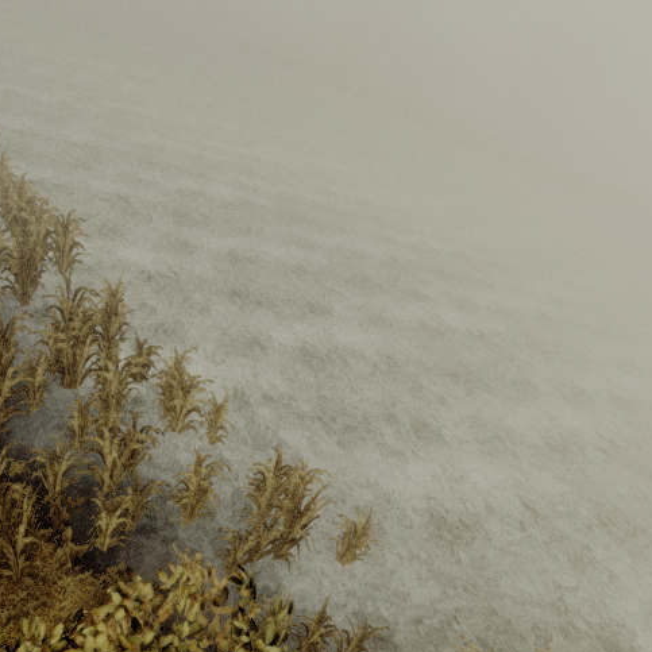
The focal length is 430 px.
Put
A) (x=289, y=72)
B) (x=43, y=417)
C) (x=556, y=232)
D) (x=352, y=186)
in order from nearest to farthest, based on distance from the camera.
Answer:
1. (x=43, y=417)
2. (x=352, y=186)
3. (x=556, y=232)
4. (x=289, y=72)

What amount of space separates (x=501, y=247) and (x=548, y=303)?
5925mm

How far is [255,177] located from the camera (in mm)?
21835

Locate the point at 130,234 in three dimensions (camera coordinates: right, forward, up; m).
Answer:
(-6.49, 13.91, 3.07)

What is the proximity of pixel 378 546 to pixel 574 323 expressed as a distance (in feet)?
53.1

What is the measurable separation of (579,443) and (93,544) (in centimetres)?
1271

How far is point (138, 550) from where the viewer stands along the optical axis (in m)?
7.01

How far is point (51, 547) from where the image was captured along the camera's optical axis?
6.57 metres

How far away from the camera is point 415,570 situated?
845 cm

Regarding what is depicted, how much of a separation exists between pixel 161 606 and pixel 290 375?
7081mm

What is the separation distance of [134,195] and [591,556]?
17657 mm

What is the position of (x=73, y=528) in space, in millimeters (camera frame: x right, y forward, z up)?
(-3937, 6895, -3118)

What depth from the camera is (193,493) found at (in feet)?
22.8

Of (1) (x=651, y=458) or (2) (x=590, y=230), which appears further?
(2) (x=590, y=230)

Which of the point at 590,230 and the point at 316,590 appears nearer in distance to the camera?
the point at 316,590

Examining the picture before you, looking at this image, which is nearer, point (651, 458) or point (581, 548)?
point (581, 548)

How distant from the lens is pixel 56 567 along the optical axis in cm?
577

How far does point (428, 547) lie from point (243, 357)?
19.5ft

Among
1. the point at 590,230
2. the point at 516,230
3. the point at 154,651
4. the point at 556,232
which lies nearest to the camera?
the point at 154,651

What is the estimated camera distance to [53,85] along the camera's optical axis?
2310cm

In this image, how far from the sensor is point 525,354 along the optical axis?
53.5 ft
